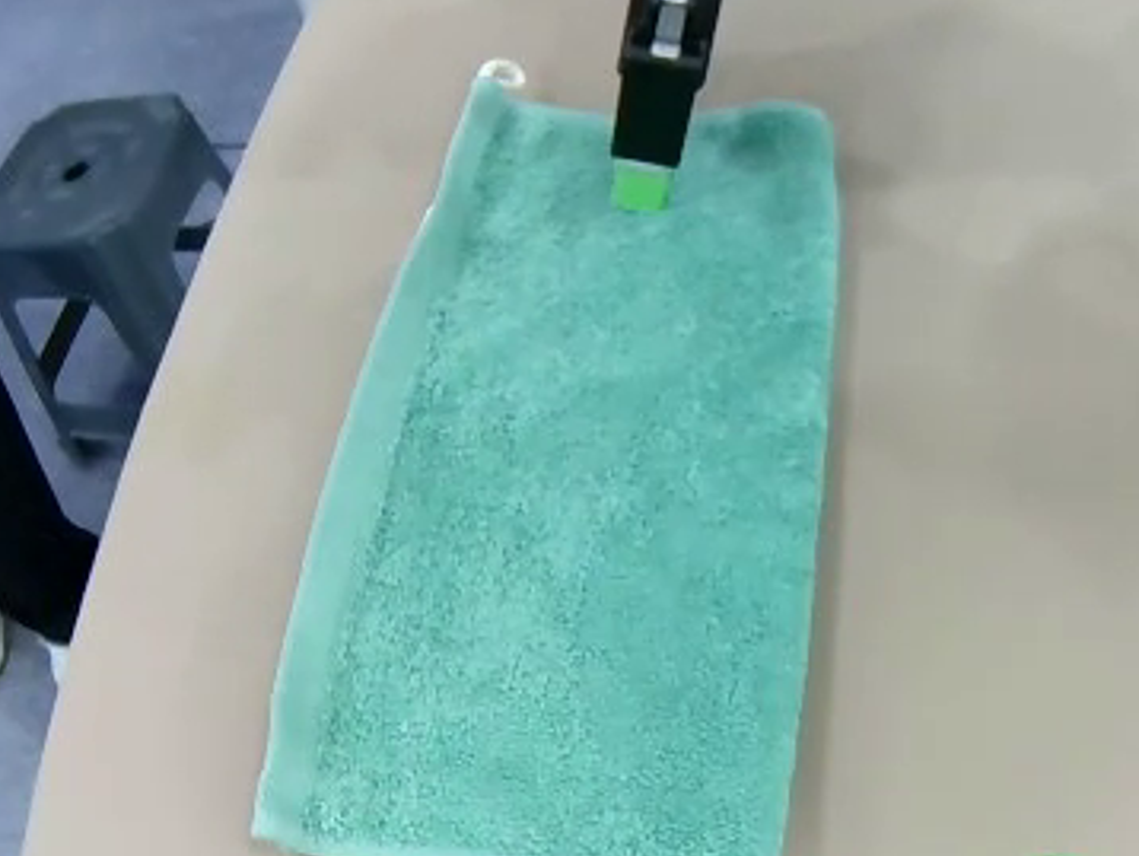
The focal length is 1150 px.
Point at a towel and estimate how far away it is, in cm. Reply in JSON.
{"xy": [539, 679], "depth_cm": 38.2}
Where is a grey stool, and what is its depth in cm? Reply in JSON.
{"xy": [81, 217], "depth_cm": 115.6}
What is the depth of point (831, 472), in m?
0.419
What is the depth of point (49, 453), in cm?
152.5
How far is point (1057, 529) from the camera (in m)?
0.408
